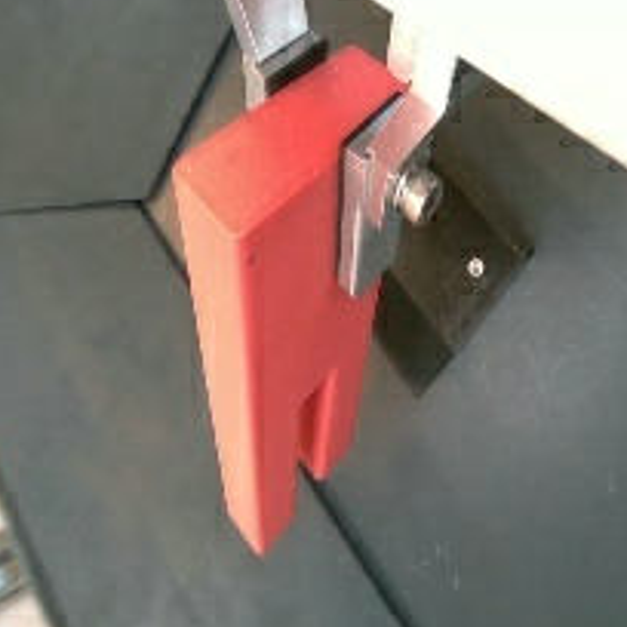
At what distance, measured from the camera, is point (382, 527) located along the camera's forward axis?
1.299ft

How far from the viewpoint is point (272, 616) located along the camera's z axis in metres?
0.374

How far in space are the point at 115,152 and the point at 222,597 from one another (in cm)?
32.3

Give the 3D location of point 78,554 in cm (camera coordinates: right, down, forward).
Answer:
(-18.7, 14.4, 37.3)

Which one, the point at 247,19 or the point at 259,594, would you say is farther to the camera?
the point at 259,594

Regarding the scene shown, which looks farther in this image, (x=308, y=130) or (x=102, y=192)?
(x=102, y=192)

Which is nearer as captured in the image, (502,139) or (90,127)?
(502,139)

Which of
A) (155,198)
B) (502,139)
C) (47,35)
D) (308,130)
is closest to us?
(308,130)

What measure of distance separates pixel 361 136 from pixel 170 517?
0.346 meters

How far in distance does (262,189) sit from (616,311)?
298 mm

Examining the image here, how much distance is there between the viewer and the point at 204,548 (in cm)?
38.5

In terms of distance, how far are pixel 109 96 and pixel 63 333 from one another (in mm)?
170

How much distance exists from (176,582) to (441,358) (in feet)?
0.800

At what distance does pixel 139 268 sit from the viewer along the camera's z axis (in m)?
0.467

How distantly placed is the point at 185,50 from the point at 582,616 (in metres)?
0.463

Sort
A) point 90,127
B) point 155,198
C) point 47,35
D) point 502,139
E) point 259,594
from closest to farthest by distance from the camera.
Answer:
point 502,139 < point 259,594 < point 47,35 < point 90,127 < point 155,198

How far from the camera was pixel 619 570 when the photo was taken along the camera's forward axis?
1.056ft

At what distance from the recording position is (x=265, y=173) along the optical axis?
10.7cm

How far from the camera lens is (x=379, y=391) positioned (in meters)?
0.392

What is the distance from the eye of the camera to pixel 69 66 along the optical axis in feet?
1.393

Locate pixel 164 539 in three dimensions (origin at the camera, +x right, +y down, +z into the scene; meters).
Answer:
(-0.121, 0.138, 0.384)

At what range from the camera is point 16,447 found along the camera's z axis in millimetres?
395

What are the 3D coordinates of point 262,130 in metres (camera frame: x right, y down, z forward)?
(-0.012, -0.032, 0.113)
